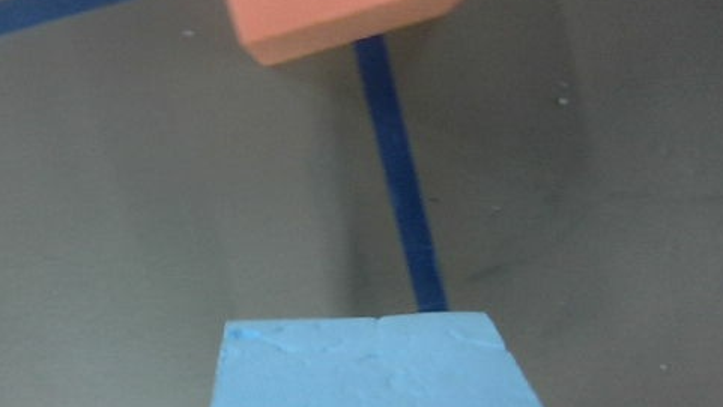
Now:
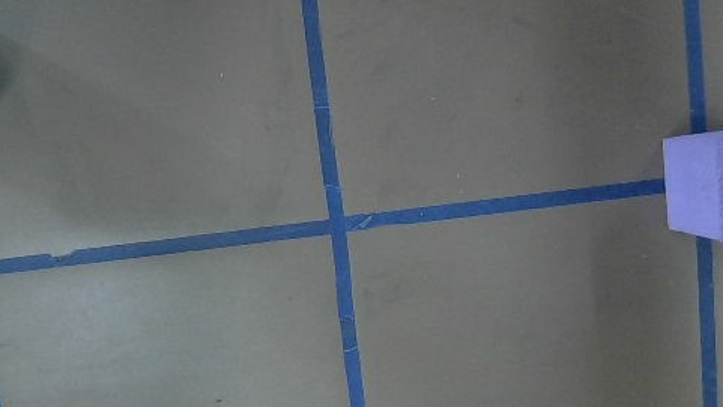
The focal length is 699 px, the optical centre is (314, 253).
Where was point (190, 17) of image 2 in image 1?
[188, 271]
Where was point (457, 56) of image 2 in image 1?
[702, 277]
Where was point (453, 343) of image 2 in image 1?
out of view
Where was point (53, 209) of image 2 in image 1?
out of view
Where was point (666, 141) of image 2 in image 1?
out of view
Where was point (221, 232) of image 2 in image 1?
out of view
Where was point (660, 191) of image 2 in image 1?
out of view
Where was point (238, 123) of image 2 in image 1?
out of view
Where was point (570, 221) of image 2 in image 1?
out of view
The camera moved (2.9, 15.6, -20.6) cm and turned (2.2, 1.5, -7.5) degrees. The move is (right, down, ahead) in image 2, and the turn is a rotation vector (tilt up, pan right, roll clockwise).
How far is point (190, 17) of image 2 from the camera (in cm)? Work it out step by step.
Same point in image 1: (188, 271)
Lens distortion: small
With the camera's turn undone = (188, 271) rotated by (-2.2, -1.5, 7.5) degrees = (166, 280)
Disparity in y = 280 - 17 = 263 px
Pixels from centre = 280 - 253 = 27 px
Depth = (focal length * move down - pixels from centre * move ahead) / disparity = (699 * 15.6 - 27 * (-20.6)) / 263 = (10904.4 - (-556.2)) / 263 = 11460.6 / 263 = 43.6 cm
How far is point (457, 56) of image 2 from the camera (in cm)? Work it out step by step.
Same point in image 1: (702, 277)
Lens distortion: small
With the camera's turn undone = (702, 277) rotated by (-2.2, -1.5, 7.5) degrees = (672, 352)
Disparity in y = 352 - 56 = 296 px
Pixels from centre = 352 - 253 = 99 px
Depth = (focal length * move down - pixels from centre * move ahead) / disparity = (699 * 15.6 - 99 * (-20.6)) / 296 = (10904.4 - (-2039.4)) / 296 = 12943.8 / 296 = 43.7 cm
